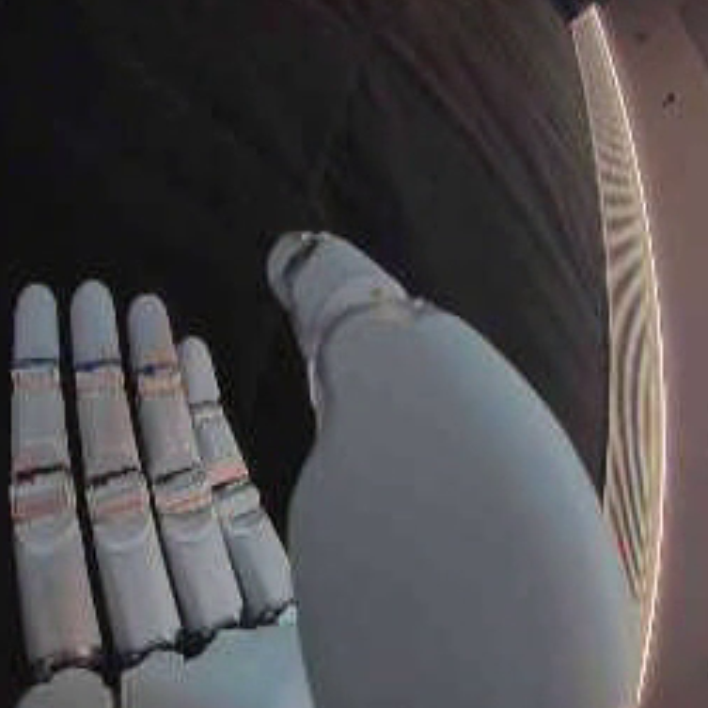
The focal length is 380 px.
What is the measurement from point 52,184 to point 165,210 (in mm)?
171

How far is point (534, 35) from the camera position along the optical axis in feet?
5.323

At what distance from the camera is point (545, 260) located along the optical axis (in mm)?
1218

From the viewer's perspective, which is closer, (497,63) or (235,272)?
(235,272)

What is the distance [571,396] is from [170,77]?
4.479 ft

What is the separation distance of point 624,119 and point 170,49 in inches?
90.69

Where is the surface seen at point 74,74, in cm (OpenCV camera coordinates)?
(-41.6, -36.0, 42.9)

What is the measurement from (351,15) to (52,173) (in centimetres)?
74.2

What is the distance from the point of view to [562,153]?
59.60 inches

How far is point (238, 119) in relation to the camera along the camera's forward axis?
0.596 metres

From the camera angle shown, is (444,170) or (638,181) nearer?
(444,170)

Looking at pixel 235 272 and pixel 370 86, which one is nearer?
pixel 235 272

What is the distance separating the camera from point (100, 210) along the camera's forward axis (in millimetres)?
444

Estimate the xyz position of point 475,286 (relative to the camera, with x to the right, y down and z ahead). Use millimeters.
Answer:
(307, -139, 935)

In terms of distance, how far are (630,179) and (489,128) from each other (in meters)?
1.157

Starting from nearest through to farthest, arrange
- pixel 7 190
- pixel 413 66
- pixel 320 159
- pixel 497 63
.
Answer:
pixel 7 190, pixel 320 159, pixel 413 66, pixel 497 63

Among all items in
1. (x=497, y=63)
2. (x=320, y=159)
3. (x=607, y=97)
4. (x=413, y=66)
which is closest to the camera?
(x=320, y=159)

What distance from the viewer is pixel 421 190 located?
2.830ft

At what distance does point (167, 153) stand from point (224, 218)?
0.124 meters

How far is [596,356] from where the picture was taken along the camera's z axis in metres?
1.431

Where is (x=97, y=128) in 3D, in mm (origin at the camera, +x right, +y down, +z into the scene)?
(-372, -281, 448)

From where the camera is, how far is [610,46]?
186.9 cm

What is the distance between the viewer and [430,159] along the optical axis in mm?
900
